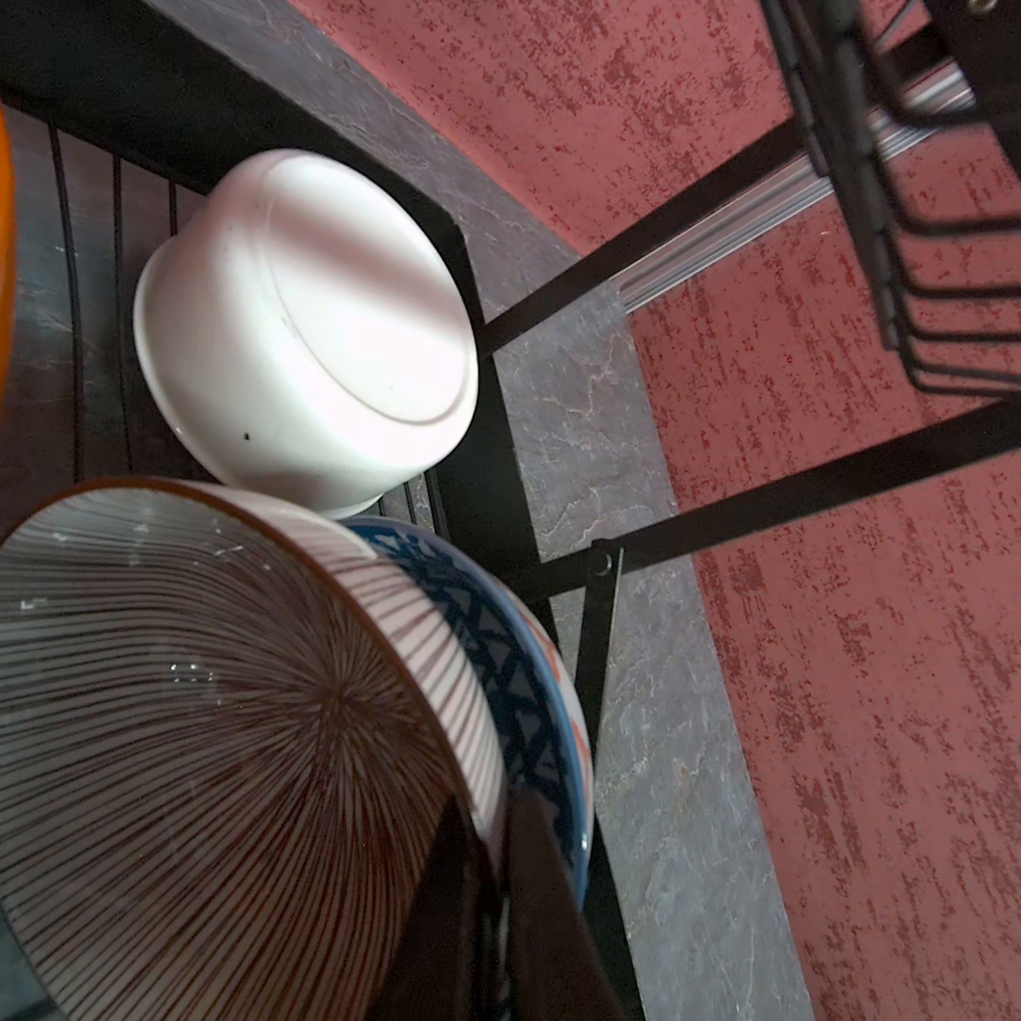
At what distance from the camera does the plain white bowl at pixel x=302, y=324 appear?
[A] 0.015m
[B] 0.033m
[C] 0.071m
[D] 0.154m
[D]
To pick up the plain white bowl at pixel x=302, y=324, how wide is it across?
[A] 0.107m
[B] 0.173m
[A]
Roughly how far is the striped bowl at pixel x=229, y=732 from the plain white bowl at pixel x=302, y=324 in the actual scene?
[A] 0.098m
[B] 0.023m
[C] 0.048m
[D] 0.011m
[A]
